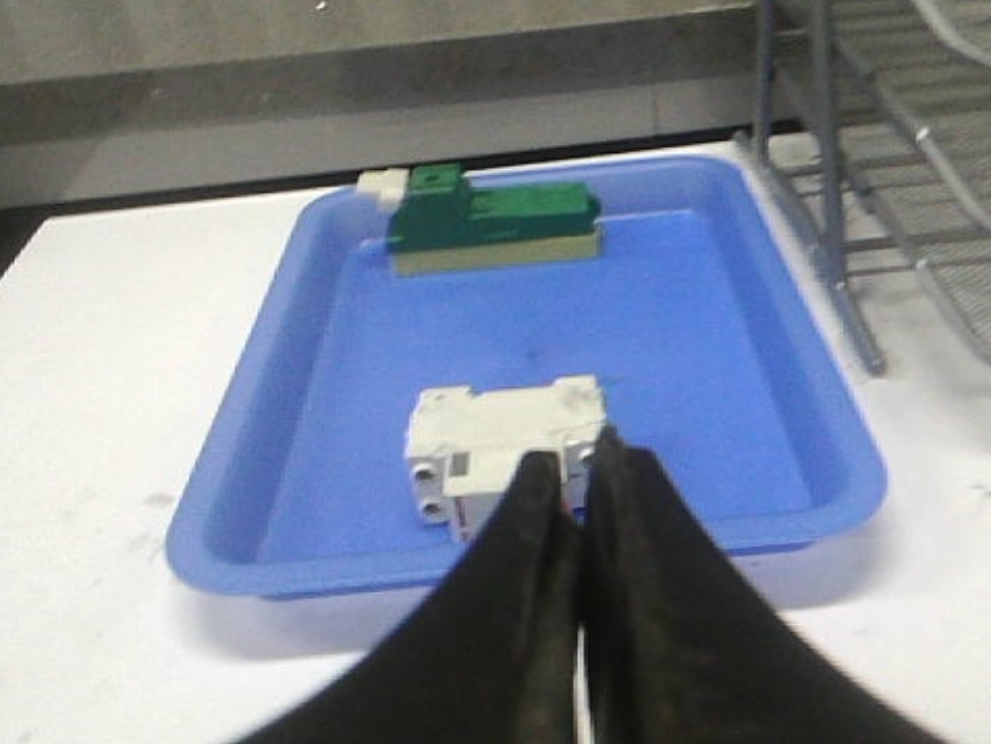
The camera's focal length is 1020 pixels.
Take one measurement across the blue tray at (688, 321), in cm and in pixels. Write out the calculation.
True size ≈ 25.8 cm
Opposite edges: (222, 401), (822, 342)
Size in pixels = √((822 − 222)² + (401 − 342)²) = 603 px
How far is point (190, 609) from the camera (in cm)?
37.8
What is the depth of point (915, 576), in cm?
36.4
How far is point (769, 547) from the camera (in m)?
0.352
